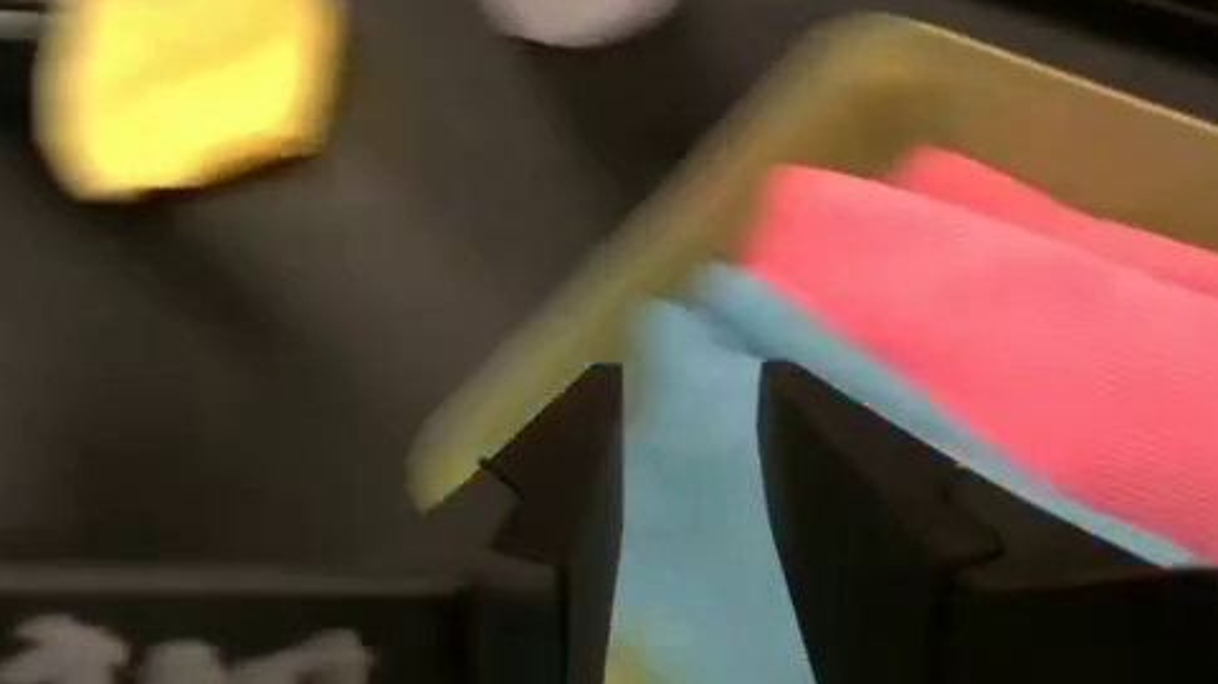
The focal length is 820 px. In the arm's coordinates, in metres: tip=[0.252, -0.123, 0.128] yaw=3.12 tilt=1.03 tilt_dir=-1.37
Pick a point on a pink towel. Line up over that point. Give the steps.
Pink towel: pixel (1158, 373)
Where the gripper would land: (830, 620)
Error right in the image ≈ 0.082 m
Error up in the image ≈ 0.035 m
Image right, in the arm's axes = (cos(yaw), sin(yaw)) = (cos(3.12), sin(3.12)) = (-1.000, 0.022)
Image up, in the arm's axes = (-sin(yaw), cos(yaw)) = (-0.022, -1.000)
Move = error right × image right + error up × image up = 0.082 × (-1.000, 0.022) + 0.035 × (-0.022, -1.000) = (-0.083, -0.033) m
Goal = tip + move = (0.252, -0.123) + (-0.083, -0.033) = (0.169, -0.156) m
Length of the move = √((-0.083)² + (-0.033)²) = 0.089 m
Lined up before the move (within 0.02 m)? 0.089 ≥ 0.02, so no
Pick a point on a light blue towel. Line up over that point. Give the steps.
Light blue towel: pixel (702, 616)
Where the gripper would land: (830, 620)
Error right in the image ≈ -0.022 m
Error up in the image ≈ -0.008 m
Image right, in the arm's axes = (cos(yaw), sin(yaw)) = (cos(3.12), sin(3.12)) = (-1.000, 0.022)
Image up, in the arm's axes = (-sin(yaw), cos(yaw)) = (-0.022, -1.000)
Move = error right × image right + error up × image up = -0.022 × (-1.000, 0.022) + (-0.008) × (-0.022, -1.000) = (0.022, 0.008) m
Goal = tip + move = (0.252, -0.123) + (0.022, 0.008) = (0.274, -0.115) m
Length of the move = √(0.022² + 0.008²) = 0.023 m
Lined up before the move (within 0.02 m)? 0.023 ≥ 0.02, so no
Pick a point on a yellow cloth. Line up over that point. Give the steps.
Yellow cloth: pixel (191, 46)
Where the gripper would land: (830, 620)
Error right in the image ≈ -0.303 m
Error up in the image ≈ 0.314 m
Image right, in the arm's axes = (cos(yaw), sin(yaw)) = (cos(3.12), sin(3.12)) = (-1.000, 0.022)
Image up, in the arm's axes = (-sin(yaw), cos(yaw)) = (-0.022, -1.000)
Move = error right × image right + error up × image up = -0.303 × (-1.000, 0.022) + 0.314 × (-0.022, -1.000) = (0.296, -0.321) m
Goal = tip + move = (0.252, -0.123) + (0.296, -0.321) = (0.548, -0.444) m
Length of the move = √(0.296² + (-0.321)²) = 0.437 m
Lined up before the move (within 0.02 m)? 0.437 ≥ 0.02, so no
